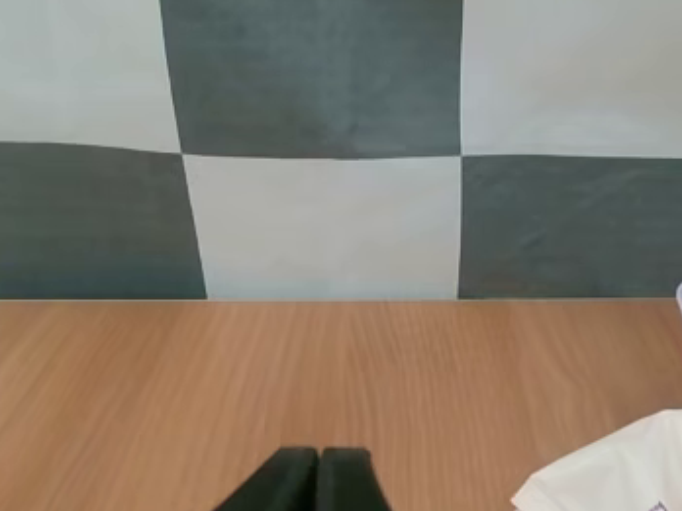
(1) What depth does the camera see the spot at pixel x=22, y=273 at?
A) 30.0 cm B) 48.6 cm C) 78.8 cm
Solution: B
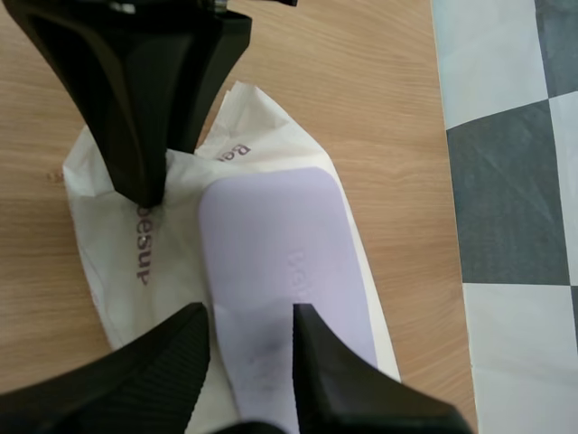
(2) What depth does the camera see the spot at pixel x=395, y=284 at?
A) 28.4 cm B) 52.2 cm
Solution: A
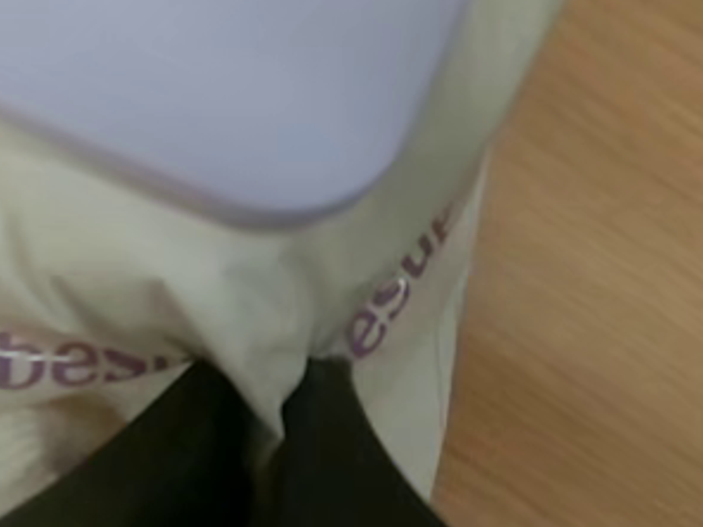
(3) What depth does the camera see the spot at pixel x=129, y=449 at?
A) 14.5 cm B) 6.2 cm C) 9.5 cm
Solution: C
